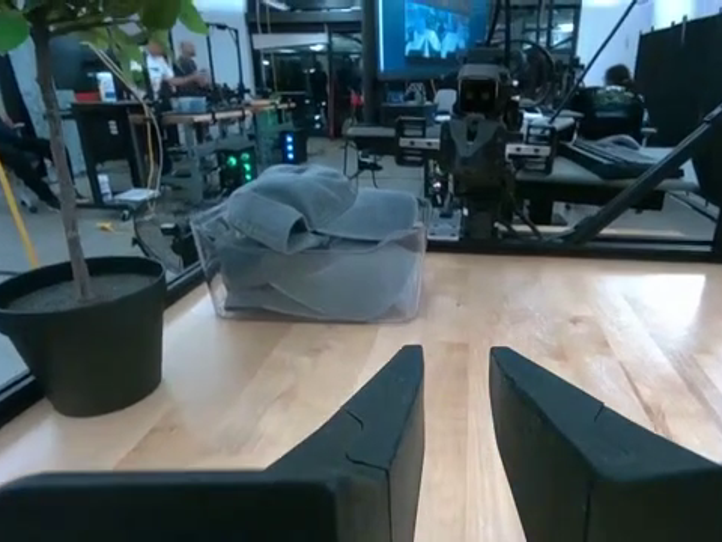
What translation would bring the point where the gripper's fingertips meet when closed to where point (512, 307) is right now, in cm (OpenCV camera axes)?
(15.5, 2.2, 44.2)

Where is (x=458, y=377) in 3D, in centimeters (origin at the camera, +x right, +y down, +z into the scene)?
(8.6, 9.3, 42.0)

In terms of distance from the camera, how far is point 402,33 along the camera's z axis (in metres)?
1.082

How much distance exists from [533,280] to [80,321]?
0.500 m

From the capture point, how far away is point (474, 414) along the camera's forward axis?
369 mm

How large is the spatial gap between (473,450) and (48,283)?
363 mm

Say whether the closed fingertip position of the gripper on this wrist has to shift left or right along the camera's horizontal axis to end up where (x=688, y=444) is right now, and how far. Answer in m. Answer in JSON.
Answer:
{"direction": "right", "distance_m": 0.212}

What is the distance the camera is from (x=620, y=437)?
6.1 cm

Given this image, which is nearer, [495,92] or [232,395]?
[232,395]

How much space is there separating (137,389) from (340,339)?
184 millimetres

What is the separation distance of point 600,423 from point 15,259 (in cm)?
383.3

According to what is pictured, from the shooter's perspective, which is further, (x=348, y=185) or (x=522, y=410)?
(x=348, y=185)

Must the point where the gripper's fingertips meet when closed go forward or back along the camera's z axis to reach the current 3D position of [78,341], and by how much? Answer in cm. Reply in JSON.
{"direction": "forward", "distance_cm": 24.9}

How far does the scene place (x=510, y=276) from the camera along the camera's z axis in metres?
0.644

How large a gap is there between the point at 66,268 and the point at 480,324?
389mm

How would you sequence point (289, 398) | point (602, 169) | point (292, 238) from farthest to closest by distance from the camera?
point (602, 169) > point (292, 238) > point (289, 398)

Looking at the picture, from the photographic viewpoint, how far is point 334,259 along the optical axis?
507mm

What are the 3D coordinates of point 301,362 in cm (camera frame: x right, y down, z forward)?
(-5.4, 8.5, 45.9)

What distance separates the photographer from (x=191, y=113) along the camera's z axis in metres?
3.646

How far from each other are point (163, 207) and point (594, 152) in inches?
125.66

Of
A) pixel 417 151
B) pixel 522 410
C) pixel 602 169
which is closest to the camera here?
pixel 522 410

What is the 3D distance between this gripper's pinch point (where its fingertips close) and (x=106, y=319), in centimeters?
32.1

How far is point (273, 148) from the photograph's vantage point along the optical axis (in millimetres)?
4338

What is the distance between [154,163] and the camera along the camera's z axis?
368.8 centimetres

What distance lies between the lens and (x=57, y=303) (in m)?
0.391

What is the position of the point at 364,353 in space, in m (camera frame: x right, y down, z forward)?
(0.005, 0.079, 0.469)

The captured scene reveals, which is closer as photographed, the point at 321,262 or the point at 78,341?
the point at 78,341
